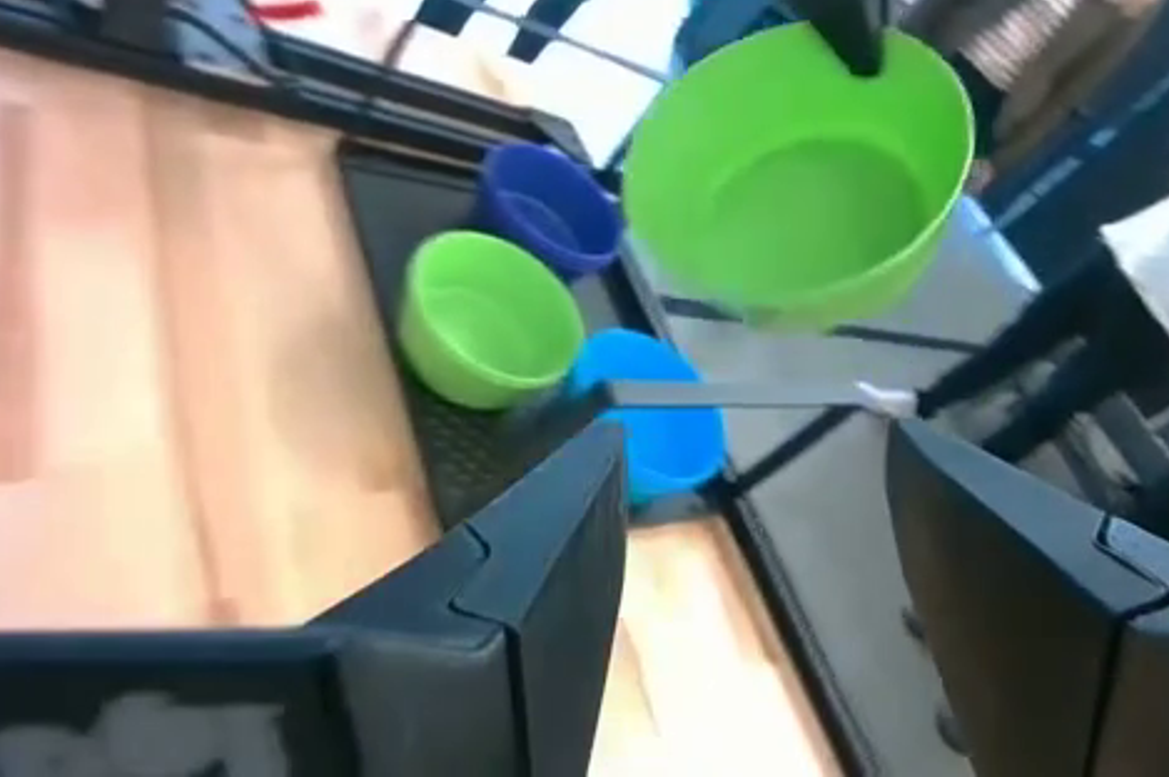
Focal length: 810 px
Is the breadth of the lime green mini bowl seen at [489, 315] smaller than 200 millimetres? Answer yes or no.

Yes

